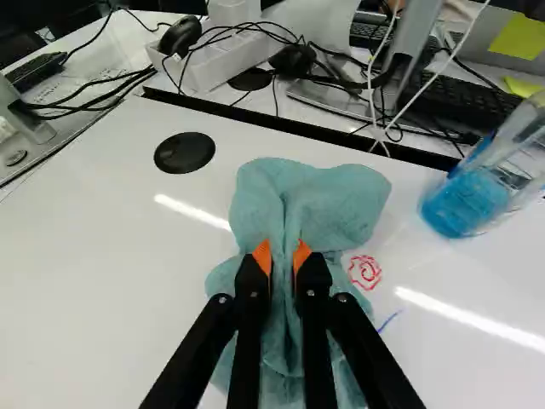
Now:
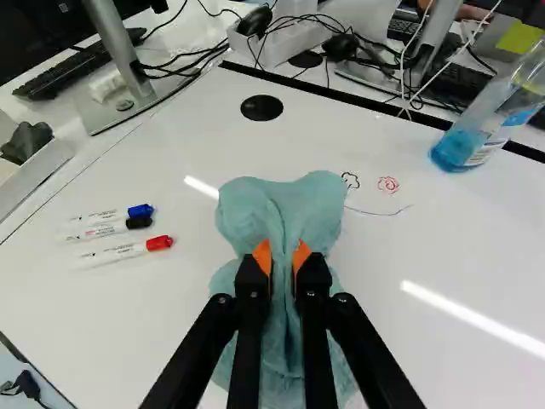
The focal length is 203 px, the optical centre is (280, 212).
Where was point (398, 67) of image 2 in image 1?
[365, 86]
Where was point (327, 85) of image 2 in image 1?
[275, 113]
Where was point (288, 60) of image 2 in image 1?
[227, 82]
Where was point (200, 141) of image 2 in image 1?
[84, 216]
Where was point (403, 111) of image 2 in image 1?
[377, 144]
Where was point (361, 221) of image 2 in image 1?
hidden
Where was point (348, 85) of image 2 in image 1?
[304, 111]
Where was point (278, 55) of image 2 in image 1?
[212, 77]
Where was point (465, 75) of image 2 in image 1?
[455, 90]
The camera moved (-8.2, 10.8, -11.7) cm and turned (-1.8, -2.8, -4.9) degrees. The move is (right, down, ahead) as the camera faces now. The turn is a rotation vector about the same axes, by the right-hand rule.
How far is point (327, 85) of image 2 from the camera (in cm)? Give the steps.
Match in image 1: (275, 113)
Lens distortion: small
With the camera's turn undone = (275, 113) rotated by (1.8, 2.8, 4.9) degrees = (294, 105)
Parallax in x = 294 − 327 = -33 px
Pixels from centre = 294 − 280 = 14 px
Depth = (focal length × move right − pixels from centre × move ahead) / parallax = (203 × (-8.2) − 14 × (-11.7)) / (-33) = (-1664.6 − (-163.8)) / (-33) = -1500.8 / (-33) = 45.5 cm
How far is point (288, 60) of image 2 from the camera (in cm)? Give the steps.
Match in image 1: (227, 82)
Lens distortion: small
With the camera's turn undone = (227, 82) rotated by (1.8, 2.8, 4.9) degrees = (248, 71)
Parallax in x = 248 − 288 = -40 px
Pixels from centre = 248 − 280 = -32 px
Depth = (focal length × move right − pixels from centre × move ahead) / parallax = (203 × (-8.2) − (-32) × (-11.7)) / (-40) = (-1664.6 − 374.4) / (-40) = -2039 / (-40) = 51.0 cm
